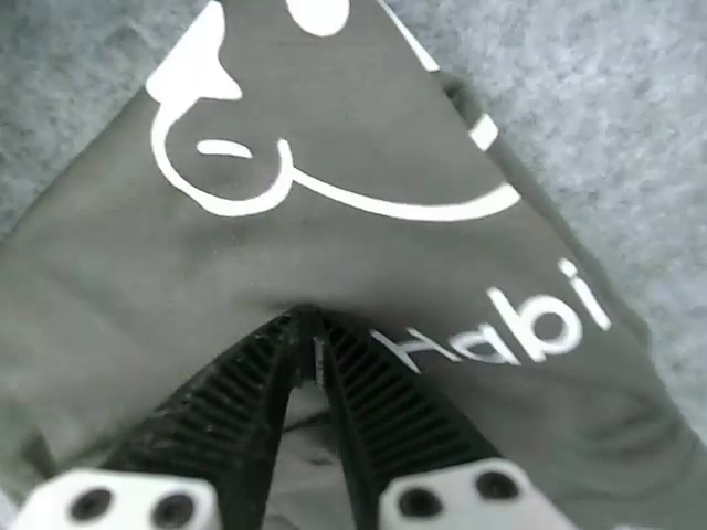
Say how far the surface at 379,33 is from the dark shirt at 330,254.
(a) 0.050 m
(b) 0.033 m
a
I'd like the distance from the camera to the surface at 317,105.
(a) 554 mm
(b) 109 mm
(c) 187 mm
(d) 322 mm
b
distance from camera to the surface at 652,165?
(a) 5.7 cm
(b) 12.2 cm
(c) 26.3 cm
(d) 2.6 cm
b
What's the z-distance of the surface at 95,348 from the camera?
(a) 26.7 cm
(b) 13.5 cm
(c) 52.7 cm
b
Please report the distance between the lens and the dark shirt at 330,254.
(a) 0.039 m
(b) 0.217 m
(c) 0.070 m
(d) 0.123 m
d
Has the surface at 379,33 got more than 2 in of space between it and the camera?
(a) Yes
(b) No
a
